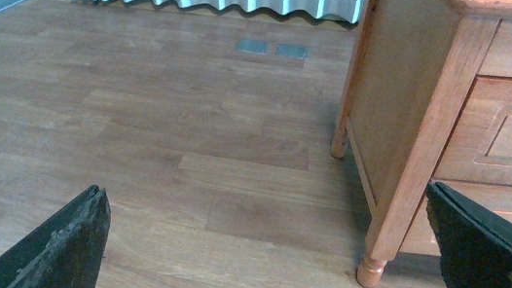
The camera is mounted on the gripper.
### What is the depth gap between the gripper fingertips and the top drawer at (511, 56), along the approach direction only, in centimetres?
about 31 centimetres

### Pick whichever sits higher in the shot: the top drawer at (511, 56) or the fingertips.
the top drawer at (511, 56)

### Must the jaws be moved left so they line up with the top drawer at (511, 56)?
no

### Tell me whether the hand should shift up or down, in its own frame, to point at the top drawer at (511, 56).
down

